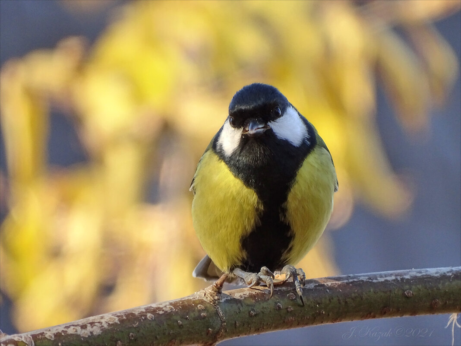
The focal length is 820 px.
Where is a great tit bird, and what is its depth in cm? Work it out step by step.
Pixel: (262, 190)
Edges: (249, 286), (275, 88)
Apparent size = sqrt((275 - 249)^2 + (286 - 88)^2) = 200 px
Real size: about 8.5 cm
Depth = focal length * real size / apparent size = 820 * 8.5 / 200 = 34.9 cm
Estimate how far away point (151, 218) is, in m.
0.417
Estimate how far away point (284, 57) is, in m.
0.392
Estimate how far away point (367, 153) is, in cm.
39.7
